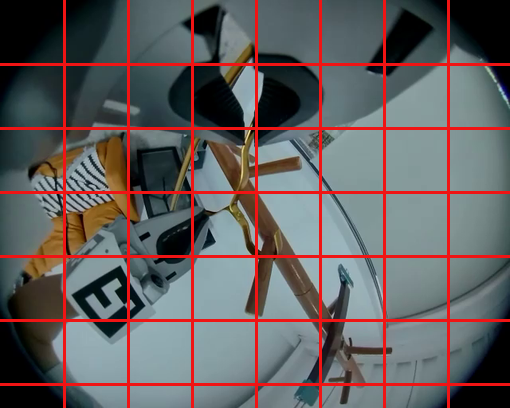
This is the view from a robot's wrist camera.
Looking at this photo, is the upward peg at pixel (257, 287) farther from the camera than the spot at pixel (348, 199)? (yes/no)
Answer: no
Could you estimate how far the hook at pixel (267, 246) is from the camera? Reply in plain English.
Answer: The range from the camera to the hook at pixel (267, 246) is 15.2 cm.
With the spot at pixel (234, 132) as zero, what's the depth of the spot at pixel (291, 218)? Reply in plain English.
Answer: The spot at pixel (291, 218) is farther from the camera than the spot at pixel (234, 132) by 67.8 cm.
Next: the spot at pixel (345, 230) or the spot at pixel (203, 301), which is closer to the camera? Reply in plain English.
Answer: Depth-wise, of the spot at pixel (345, 230) and the spot at pixel (203, 301), the nearer is the spot at pixel (345, 230).
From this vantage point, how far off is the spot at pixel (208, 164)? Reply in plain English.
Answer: Along the camera's viewing axis, the spot at pixel (208, 164) is 139.1 cm out.
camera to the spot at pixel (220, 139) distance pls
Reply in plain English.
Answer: In this image, the depth of the spot at pixel (220, 139) is roughly 8.9 cm.
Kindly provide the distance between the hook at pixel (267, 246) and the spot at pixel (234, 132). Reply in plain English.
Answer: The real-world distance between the hook at pixel (267, 246) and the spot at pixel (234, 132) is approximately 13.5 cm.
